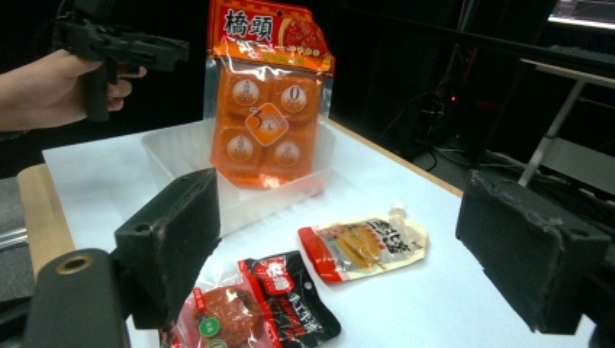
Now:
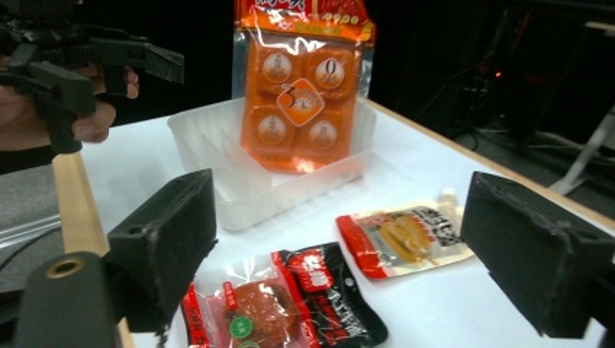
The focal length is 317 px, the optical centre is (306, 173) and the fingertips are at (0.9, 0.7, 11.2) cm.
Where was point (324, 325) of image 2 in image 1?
[285, 323]
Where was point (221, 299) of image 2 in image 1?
[190, 303]
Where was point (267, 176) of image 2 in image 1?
[235, 191]
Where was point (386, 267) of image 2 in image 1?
[341, 272]
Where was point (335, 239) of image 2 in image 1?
[297, 249]
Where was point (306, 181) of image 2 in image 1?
[272, 196]
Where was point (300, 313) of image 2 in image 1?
[264, 314]
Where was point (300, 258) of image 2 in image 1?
[265, 266]
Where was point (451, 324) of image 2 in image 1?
[396, 319]
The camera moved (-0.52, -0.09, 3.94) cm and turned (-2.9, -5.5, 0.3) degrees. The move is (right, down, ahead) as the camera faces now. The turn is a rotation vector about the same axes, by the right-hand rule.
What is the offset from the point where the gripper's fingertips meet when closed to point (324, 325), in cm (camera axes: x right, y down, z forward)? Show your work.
In image 1: (285, 323)
Lens distortion: small
Corrected for the turn = (285, 323) rotated by (2.9, 5.5, -0.3) degrees = (316, 304)
Shift in y = 304 − 325 = -21 px
Pixels from centre = 304 − 173 = 131 px
Depth = (focal length × move down − pixels from centre × move ahead) / shift = (317 × (-0.09) − 131 × 3.94) / (-21) = (-28.53 − 516.14) / (-21) = -544.67 / (-21) = 25.9 cm
Right of the camera = (x − centre x) × depth / focal length = (324 − 306) × 25.9 / 317 = 1.5 cm
Down from the camera = (y − centre y) × depth / focal length = (325 − 173) × 25.9 / 317 = 12.4 cm
Offset = (right, down, depth) − fingertips = (1.5, 12.4, 25.9) − (0.9, 0.7, 11.2) = (0.6, 11.7, 14.7) cm
Would closing now pinch that exact spot? no
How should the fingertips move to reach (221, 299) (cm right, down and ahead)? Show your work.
In image 1: (190, 303)
Lens distortion: small
Corrected for the turn = (190, 303) rotated by (2.9, 5.5, -0.3) degrees = (226, 282)
Shift in y = 282 − 299 = -17 px
Pixels from centre = 282 − 173 = 109 px
Depth = (focal length × move down − pixels from centre × move ahead) / shift = (317 × (-0.09) − 109 × 3.94) / (-17) = (-28.53 − 429.46) / (-17) = -457.99 / (-17) = 26.9 cm
Right of the camera = (x − centre x) × depth / focal length = (221 − 306) × 26.9 / 317 = -7.2 cm
Down from the camera = (y − centre y) × depth / focal length = (299 − 173) × 26.9 / 317 = 10.7 cm
Offset = (right, down, depth) − fingertips = (-7.2, 10.7, 26.9) − (0.9, 0.7, 11.2) = (-8.1, 10.0, 15.7) cm
Would closing now pinch that exact spot? no
